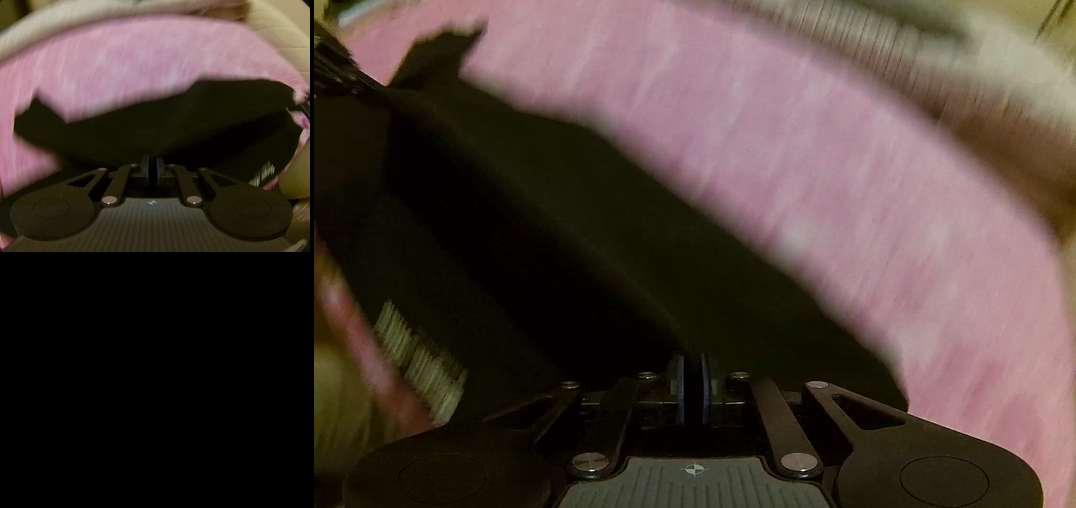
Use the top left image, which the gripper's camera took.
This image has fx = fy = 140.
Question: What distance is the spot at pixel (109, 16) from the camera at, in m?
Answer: Roughly 0.480 m

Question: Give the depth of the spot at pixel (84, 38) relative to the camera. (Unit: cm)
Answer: Roughly 44.9 cm

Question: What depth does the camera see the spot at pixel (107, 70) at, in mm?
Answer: Roughly 354 mm

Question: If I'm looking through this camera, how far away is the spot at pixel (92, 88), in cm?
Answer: Roughly 32.2 cm

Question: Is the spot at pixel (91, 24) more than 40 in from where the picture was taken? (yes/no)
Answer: No

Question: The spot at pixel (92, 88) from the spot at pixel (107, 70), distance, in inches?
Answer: Roughly 2.7 in

